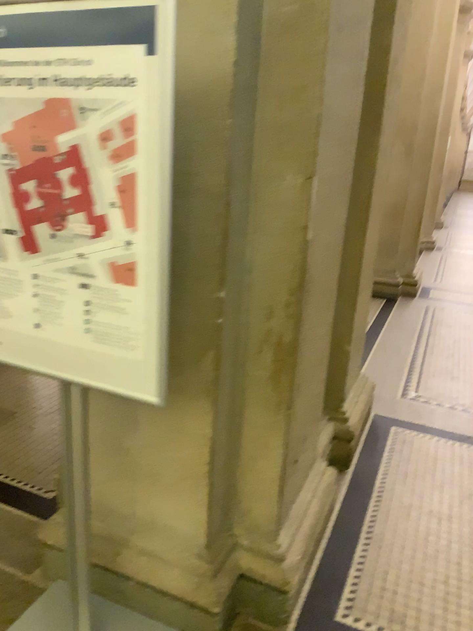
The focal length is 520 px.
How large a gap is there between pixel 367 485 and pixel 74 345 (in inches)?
71.7

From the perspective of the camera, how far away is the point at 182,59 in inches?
52.0

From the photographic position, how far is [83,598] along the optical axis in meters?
1.57

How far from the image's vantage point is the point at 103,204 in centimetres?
114

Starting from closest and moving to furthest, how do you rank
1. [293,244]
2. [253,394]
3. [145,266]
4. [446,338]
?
1. [145,266]
2. [293,244]
3. [253,394]
4. [446,338]

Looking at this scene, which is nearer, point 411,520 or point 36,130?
point 36,130

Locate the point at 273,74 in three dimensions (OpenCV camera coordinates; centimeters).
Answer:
(10, -64, 142)

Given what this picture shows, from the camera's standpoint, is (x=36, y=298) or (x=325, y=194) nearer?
(x=36, y=298)

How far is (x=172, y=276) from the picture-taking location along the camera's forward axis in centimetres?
152

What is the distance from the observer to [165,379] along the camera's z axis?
5.08 ft

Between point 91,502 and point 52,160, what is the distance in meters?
1.20

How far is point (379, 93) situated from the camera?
2238mm

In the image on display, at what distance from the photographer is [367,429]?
312 cm

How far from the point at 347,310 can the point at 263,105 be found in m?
1.37

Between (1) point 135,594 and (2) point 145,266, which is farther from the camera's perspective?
(1) point 135,594

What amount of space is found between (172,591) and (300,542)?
1.61ft

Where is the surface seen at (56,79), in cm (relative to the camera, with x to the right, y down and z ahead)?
(-38, -49, 112)

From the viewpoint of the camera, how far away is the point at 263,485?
5.76ft

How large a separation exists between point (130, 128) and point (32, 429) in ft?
7.37

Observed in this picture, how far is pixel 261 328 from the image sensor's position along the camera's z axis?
1623mm

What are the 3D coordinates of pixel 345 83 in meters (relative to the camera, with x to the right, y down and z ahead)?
(0.33, -0.68, 1.58)

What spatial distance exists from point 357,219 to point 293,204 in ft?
3.59

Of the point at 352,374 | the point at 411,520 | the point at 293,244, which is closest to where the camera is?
the point at 293,244
